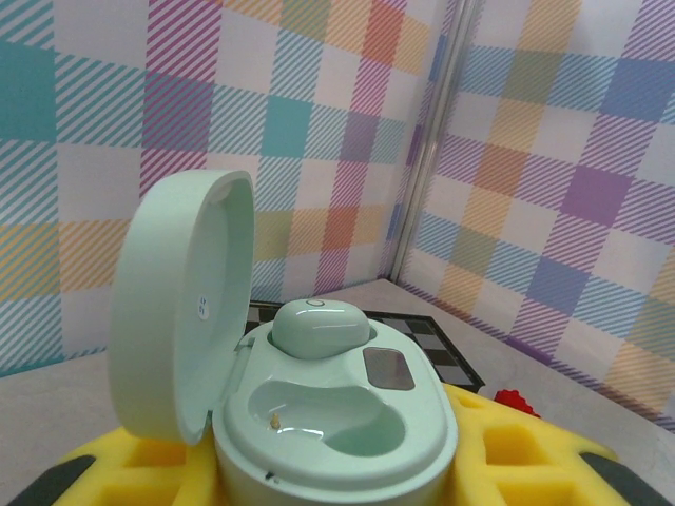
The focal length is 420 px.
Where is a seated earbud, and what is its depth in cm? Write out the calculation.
Location: (320, 325)
Opposite edges: (271, 329), (369, 329)
Size in the image = 369 - 271 = 98 px
Physical size ≈ 2.1 cm
Depth = focal length · physical size / size in the image = 420 · 2.1 / 98 = 9.0 cm
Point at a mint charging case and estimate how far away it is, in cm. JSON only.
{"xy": [327, 422], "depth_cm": 6.8}
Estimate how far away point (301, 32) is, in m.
0.588
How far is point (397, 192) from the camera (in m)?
0.923
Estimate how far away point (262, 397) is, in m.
0.069
